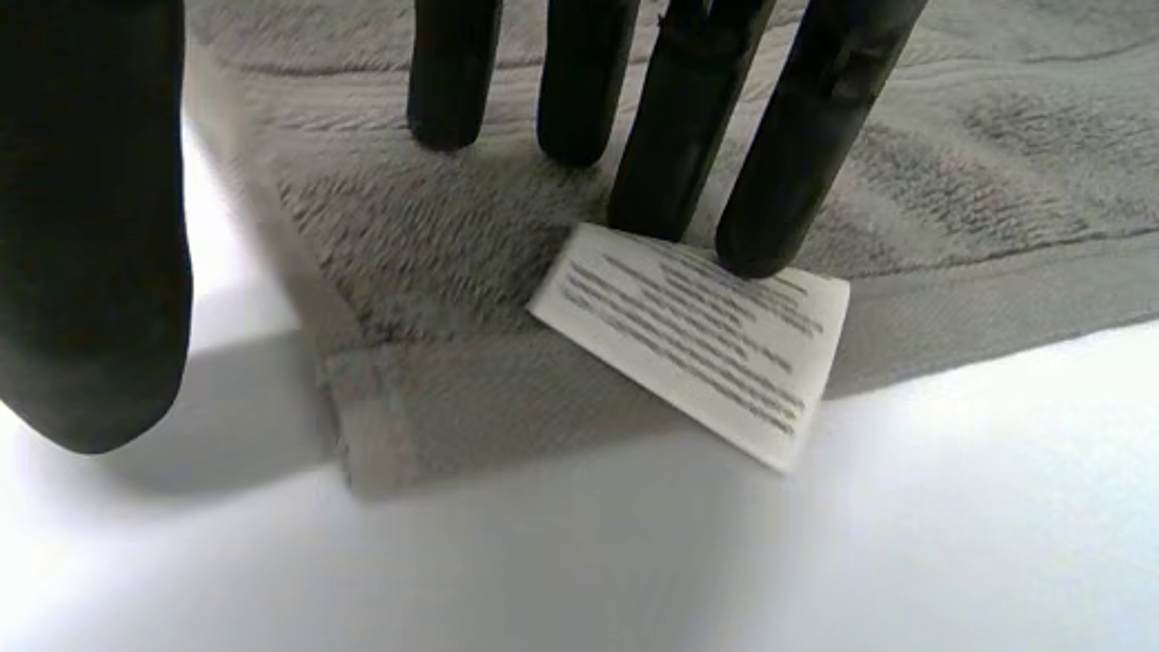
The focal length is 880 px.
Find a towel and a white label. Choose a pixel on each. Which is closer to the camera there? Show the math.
Towel: pixel (993, 165), depth ≈ 20.8 cm
White label: pixel (692, 339), depth ≈ 14.9 cm
Depths: 14.9 < 20.8
Closer to the camera: white label
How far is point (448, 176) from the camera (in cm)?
16.8
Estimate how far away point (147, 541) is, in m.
0.110
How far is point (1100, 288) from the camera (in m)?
0.184
